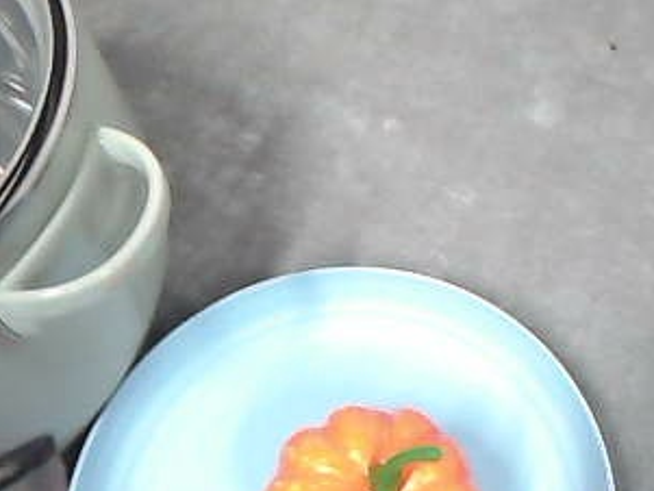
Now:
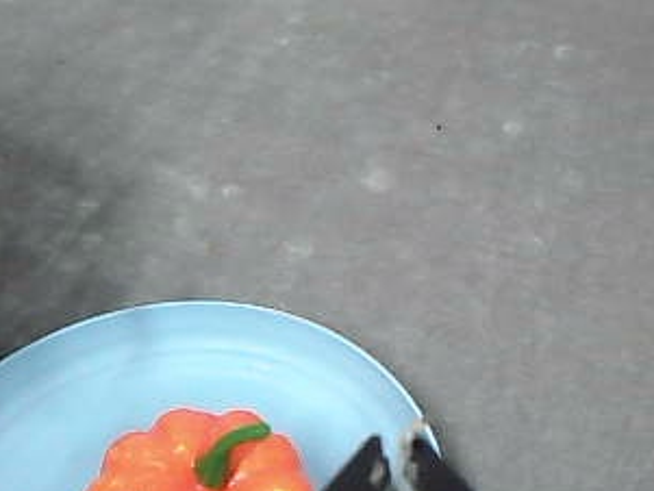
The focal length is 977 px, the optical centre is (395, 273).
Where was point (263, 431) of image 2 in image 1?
[435, 450]
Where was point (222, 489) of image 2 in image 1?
out of view
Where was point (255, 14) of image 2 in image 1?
out of view
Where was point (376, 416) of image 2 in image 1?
[540, 396]
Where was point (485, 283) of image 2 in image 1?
out of view
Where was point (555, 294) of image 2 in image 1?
out of view
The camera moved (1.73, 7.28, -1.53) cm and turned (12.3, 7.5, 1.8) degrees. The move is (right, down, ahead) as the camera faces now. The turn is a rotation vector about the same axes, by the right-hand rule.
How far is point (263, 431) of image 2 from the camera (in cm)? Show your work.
Same point in image 1: (435, 450)
Lens distortion: small
Without the rotation = (435, 450) rotated by (-12.3, -7.5, -1.8) degrees = (314, 681)
Shift in y = 681 - 431 = 250 px
Pixels from centre = 681 - 273 = 408 px
Depth = (focal length × move down - pixels from centre × move ahead) / shift = (977 × 7.28 - 408 × (-1.53)) / 250 = (7112.56 - (-624.24)) / 250 = 7736.8 / 250 = 30.9 cm
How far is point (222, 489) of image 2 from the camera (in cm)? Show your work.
Same point in image 1: out of view, so can't triangulate
Depth ≈ 31.3 cm
